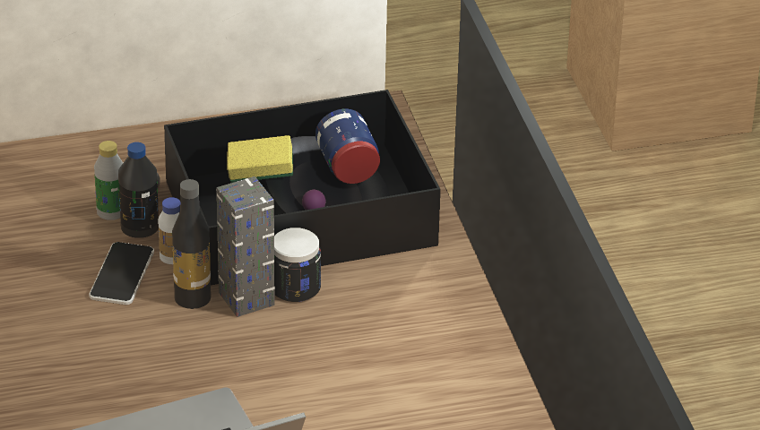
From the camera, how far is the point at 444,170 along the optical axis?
612.8 centimetres

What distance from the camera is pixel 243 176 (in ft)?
15.303

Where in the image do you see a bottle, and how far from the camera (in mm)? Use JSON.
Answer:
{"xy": [107, 181], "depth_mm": 4670}

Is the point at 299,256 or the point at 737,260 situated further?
the point at 737,260

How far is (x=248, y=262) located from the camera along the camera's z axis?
4464mm

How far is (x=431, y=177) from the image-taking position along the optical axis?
4.634 meters

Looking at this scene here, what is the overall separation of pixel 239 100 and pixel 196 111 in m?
0.083

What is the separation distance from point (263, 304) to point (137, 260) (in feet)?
0.796

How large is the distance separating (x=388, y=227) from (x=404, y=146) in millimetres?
204

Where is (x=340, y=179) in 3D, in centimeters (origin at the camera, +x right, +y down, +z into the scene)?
(-6.8, -6.0, 469.9)

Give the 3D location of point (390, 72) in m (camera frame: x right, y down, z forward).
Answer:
(0.024, -0.331, 6.429)

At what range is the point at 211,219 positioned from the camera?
4721 millimetres

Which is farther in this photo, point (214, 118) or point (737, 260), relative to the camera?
point (737, 260)

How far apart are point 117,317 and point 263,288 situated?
24.1 cm

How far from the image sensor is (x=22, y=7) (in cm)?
492.1

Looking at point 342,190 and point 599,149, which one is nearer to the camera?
point 342,190

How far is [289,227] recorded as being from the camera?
179.59 inches

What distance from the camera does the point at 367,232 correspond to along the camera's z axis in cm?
461.6
